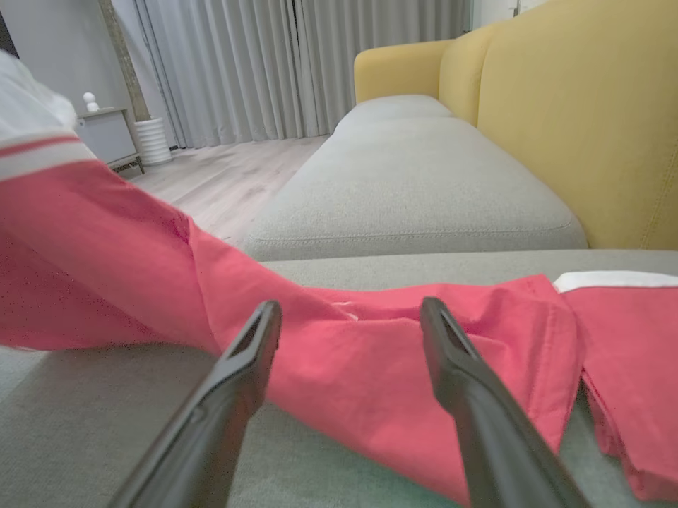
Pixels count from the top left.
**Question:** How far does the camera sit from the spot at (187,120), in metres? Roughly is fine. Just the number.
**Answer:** 3.6

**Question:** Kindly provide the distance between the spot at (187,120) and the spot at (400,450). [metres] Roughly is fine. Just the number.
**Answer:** 4.1

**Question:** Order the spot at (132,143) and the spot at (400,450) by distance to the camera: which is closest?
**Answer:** spot at (400,450)

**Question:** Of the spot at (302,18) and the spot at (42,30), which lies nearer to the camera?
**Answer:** spot at (42,30)

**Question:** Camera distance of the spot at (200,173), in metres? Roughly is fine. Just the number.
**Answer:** 2.6

